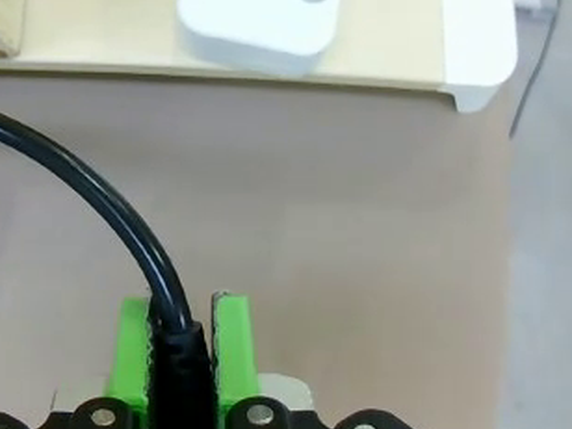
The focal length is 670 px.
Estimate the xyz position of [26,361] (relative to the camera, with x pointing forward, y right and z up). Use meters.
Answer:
(0.345, -0.139, -0.083)

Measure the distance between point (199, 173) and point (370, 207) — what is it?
95mm

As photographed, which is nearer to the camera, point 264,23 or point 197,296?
point 264,23

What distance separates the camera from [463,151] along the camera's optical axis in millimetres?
378

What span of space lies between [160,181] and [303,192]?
3.05 inches

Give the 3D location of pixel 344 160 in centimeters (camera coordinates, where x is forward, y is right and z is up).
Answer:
(37.0, 3.2, 2.9)

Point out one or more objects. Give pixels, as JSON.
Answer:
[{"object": "cable", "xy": [41, 143]}]

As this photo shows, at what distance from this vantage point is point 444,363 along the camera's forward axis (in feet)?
1.228

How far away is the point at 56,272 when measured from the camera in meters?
0.348

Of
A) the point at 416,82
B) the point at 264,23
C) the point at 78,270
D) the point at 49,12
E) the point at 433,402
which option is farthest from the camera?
the point at 433,402

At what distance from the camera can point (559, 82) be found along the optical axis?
135.1cm

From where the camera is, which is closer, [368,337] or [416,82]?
[416,82]

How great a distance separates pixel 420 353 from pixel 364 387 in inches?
1.43

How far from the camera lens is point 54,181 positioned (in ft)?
1.146

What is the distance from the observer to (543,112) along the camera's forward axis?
1.343 m

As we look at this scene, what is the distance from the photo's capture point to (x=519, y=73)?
1.340 metres

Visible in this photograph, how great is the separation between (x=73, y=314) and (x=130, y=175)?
82 millimetres

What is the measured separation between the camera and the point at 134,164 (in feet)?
1.167
